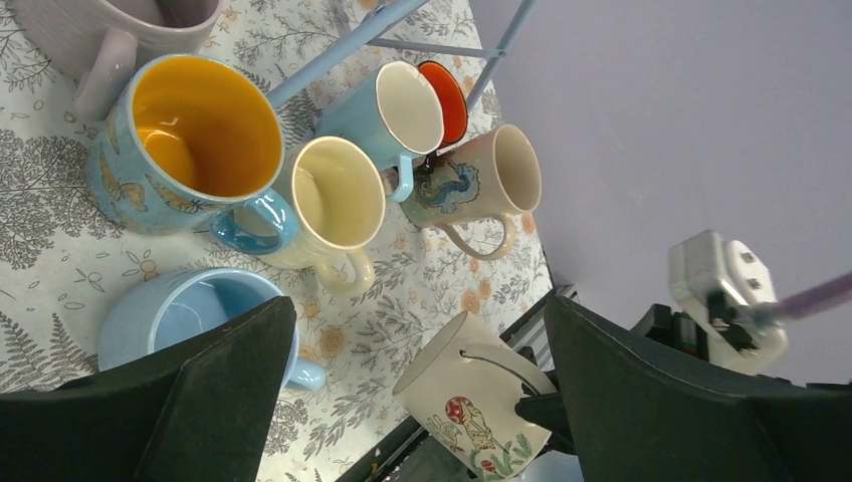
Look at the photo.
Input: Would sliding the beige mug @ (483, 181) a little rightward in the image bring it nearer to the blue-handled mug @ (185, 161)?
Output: no
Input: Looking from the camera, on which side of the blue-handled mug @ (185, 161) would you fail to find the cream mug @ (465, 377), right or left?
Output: left
